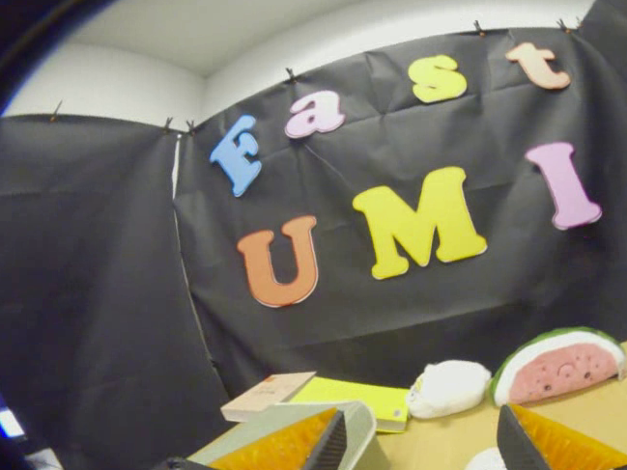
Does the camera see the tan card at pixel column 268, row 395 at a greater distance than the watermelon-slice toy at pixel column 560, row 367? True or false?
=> True
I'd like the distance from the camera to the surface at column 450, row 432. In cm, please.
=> Around 42 centimetres
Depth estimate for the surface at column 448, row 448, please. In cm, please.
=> Around 37 centimetres
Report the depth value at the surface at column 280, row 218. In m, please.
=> Around 1.09 metres
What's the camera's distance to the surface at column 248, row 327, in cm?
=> Around 106 centimetres
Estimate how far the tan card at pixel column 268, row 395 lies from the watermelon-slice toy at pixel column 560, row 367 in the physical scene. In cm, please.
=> Around 64 centimetres
